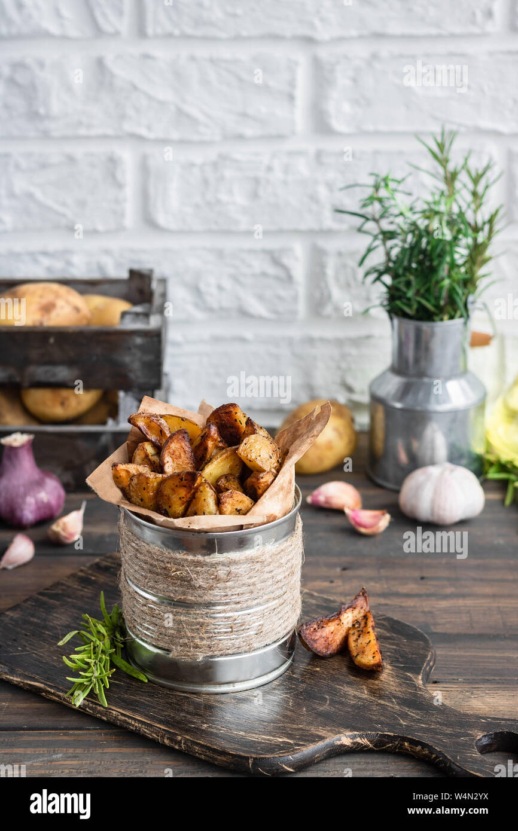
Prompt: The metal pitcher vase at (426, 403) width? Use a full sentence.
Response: In reality, the metal pitcher vase at (426, 403) is 7.2 centimetres wide.

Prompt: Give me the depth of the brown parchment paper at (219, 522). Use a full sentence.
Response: From where the picture was taken, the brown parchment paper at (219, 522) is about 57.3 centimetres away.

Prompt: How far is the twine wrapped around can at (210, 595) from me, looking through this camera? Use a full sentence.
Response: In camera coordinates, the twine wrapped around can at (210, 595) has a depth of 58.8 centimetres.

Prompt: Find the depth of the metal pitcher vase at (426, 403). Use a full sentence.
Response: From the lens, the metal pitcher vase at (426, 403) is about 80.6 centimetres away.

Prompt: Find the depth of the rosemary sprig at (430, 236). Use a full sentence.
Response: The rosemary sprig at (430, 236) lies at roughly 80.3 centimetres from the camera.

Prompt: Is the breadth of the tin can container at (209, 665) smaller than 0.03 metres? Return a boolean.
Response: false

